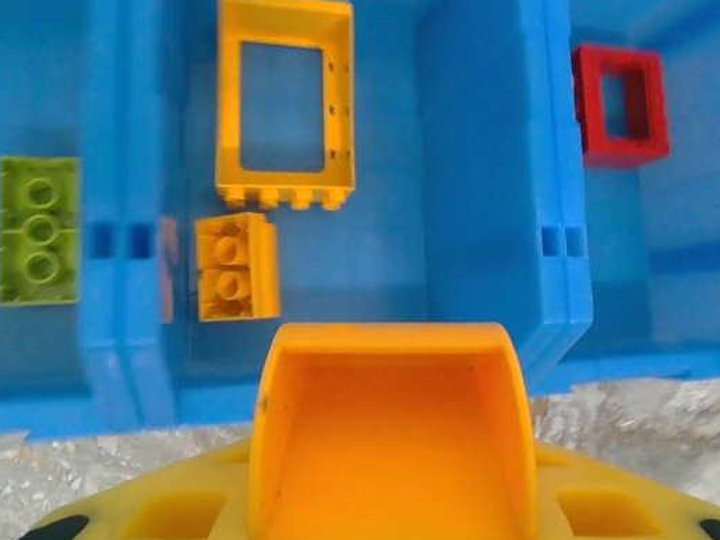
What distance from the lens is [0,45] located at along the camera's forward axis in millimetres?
260

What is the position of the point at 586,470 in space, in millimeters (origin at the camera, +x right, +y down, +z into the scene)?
(31, 27, 73)

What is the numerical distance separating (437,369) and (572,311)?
5.26 inches

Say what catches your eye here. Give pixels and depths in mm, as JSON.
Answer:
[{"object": "small brick", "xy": [235, 267], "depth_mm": 256}, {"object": "curved orange-yellow lego", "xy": [391, 440], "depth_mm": 75}]

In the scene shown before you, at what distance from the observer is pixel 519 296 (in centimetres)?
21.1

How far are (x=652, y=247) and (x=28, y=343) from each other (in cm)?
34.7

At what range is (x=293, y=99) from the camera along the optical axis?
290 mm

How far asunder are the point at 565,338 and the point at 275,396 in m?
0.164

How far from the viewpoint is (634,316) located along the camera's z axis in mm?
335

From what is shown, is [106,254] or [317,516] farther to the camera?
[106,254]

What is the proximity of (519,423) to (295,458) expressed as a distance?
3.0 centimetres

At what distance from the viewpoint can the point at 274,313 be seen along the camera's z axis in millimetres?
254

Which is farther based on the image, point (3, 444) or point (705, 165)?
point (705, 165)

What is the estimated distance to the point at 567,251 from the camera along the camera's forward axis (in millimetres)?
202

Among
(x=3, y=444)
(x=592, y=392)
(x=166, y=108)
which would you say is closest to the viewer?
(x=166, y=108)

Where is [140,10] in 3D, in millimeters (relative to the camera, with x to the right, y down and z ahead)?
(-68, -81, 170)

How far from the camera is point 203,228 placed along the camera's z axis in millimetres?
254

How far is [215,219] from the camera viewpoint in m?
0.252
